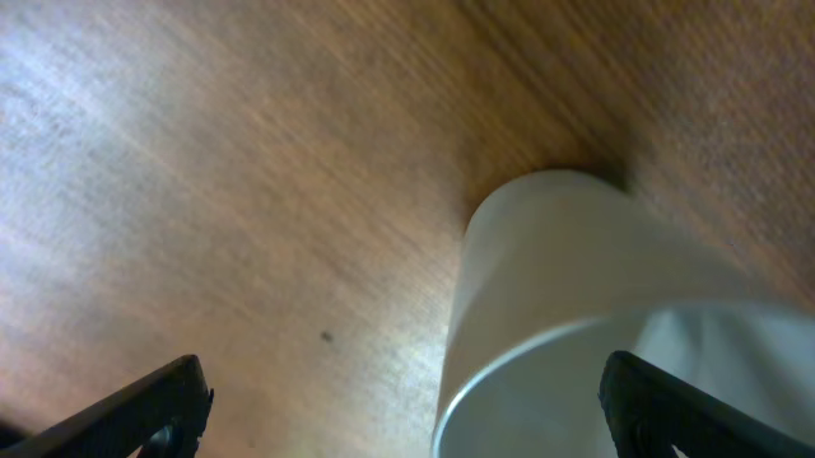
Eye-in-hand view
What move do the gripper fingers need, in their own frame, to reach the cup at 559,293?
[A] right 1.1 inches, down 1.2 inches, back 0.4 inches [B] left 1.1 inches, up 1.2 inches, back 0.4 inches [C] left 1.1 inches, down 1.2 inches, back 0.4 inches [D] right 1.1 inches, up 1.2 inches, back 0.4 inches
D
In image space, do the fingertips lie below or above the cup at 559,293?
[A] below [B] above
A
